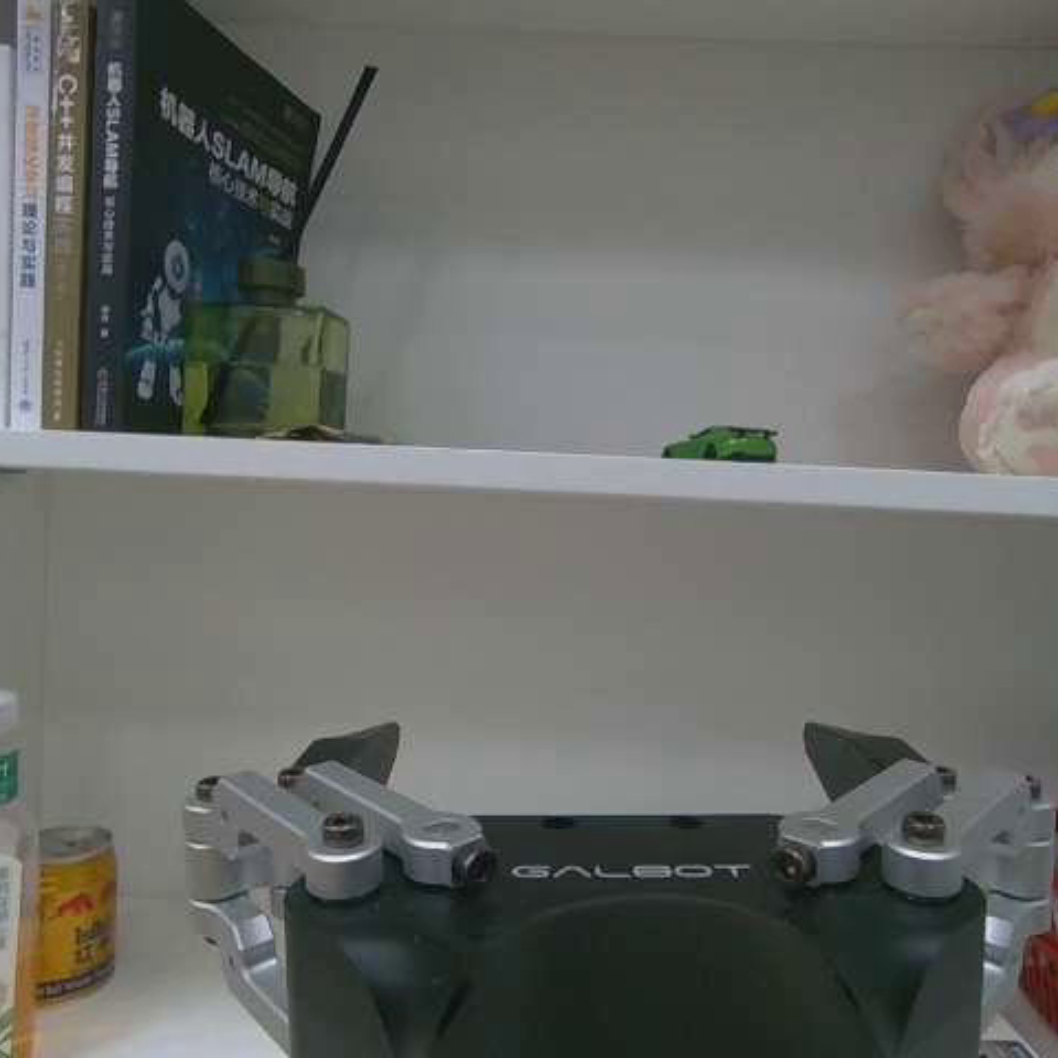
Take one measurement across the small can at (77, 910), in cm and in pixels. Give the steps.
Actual size ≈ 9.7 cm
Opposite edges: (75, 993), (79, 828)
Apparent size = √((79 - 75)² + (993 - 828)²) = 165 px
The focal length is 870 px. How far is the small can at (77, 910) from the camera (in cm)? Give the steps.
Depth = focal length × actual size / apparent size = 870 × 9.7 / 165 = 51.1 cm
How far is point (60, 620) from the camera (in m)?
0.67
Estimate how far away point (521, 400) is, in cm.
64.3
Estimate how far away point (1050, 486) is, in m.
0.40
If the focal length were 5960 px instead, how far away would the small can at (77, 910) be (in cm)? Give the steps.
Depth = focal length × actual size / apparent size = 5960 × 9.7 / 165 = 350.4 cm
